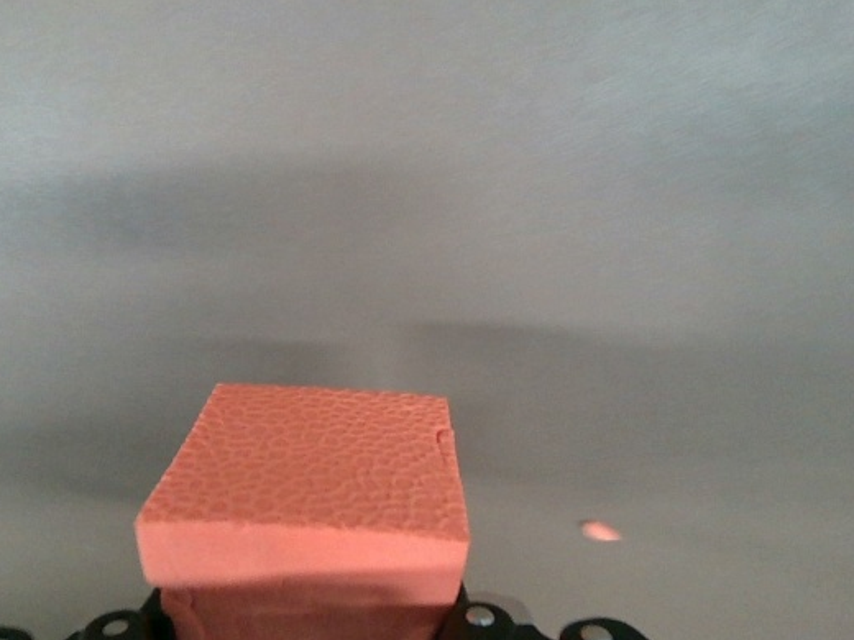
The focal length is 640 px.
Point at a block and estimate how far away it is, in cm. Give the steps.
Location: (303, 530)
Endpoints: (139, 547), (466, 559)
Size in the image = sqrt((466 - 139)^2 + (559 - 547)^2) = 327 px
Actual size ≈ 5.7 cm
Distance from the camera = focal length * actual size / size in the image = 640 * 5.7 / 327 = 11.2 cm
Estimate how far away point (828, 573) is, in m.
0.243
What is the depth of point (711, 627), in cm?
25.7
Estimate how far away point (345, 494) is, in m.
0.118
